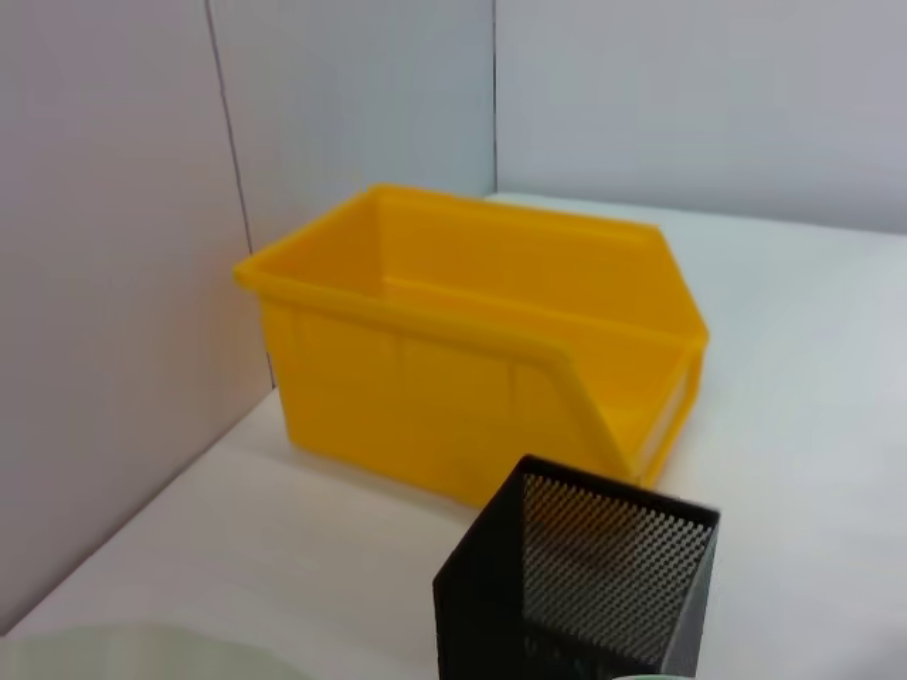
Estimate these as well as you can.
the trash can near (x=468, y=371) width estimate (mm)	174
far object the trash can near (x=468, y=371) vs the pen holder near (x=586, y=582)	trash can
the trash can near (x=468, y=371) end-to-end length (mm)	244
